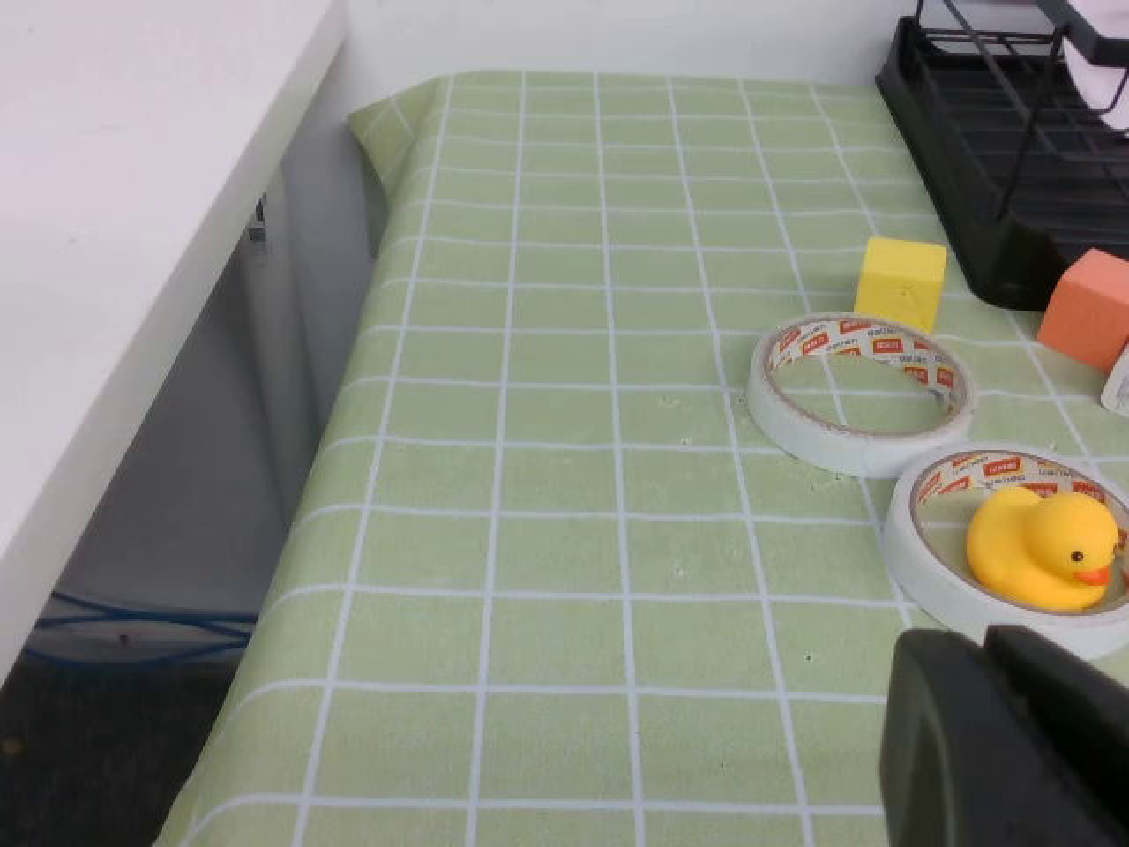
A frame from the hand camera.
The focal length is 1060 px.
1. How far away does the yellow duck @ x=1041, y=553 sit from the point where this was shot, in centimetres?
I'd say 36.2 cm.
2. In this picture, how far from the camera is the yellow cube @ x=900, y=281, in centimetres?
About 47.5 cm.
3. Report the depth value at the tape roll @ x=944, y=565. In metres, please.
Its depth is about 0.369 m.
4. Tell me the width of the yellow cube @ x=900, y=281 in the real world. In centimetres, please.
Something like 3.6 cm.
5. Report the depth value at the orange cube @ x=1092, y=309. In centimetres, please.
48.1 cm.
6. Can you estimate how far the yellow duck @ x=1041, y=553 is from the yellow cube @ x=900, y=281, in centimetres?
It comes to 15.7 cm.
